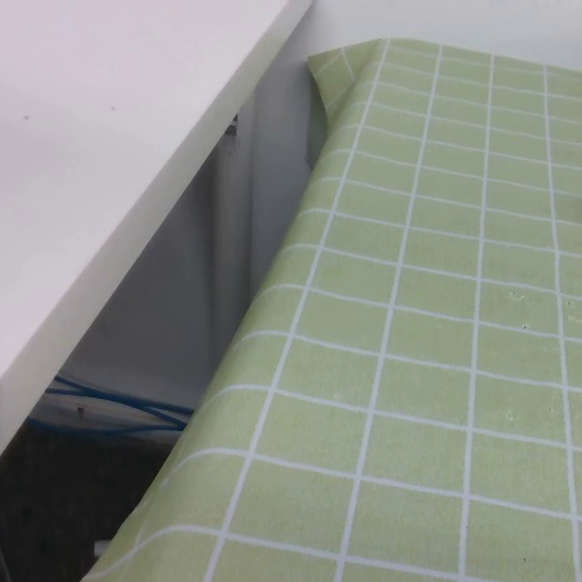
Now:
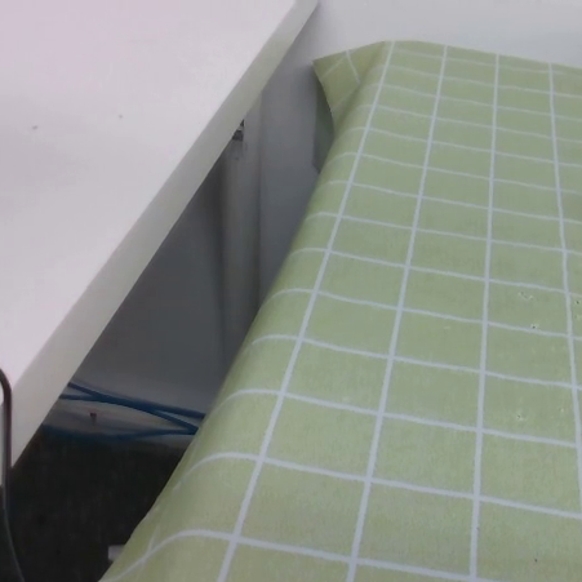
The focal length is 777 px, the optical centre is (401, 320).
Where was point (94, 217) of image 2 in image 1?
[85, 209]
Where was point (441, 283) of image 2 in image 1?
[434, 281]
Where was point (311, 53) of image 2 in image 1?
[306, 50]
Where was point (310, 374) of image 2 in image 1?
[301, 371]
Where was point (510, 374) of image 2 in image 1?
[501, 374]
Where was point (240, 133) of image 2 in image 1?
[233, 128]
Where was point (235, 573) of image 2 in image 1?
[223, 569]
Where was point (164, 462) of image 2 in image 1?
[152, 458]
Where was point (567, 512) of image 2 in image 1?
[556, 512]
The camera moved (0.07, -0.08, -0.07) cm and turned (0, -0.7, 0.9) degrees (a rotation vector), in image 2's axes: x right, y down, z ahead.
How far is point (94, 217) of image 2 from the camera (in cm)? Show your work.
Same point in image 1: (85, 209)
Lens distortion: small
Without the rotation = (85, 209) rotated by (0, 0.7, -0.9) degrees = (94, 214)
Parallax in y = 214 - 217 = -3 px, too small to triangulate
Estimated depth ≈ 42.0 cm
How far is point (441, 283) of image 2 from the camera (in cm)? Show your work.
Same point in image 1: (434, 281)
Lens distortion: small
Without the rotation = (434, 281) rotated by (0, 0.7, -0.9) degrees = (443, 280)
Parallax in y = 280 - 283 = -3 px, too small to triangulate
Estimated depth ≈ 47.5 cm
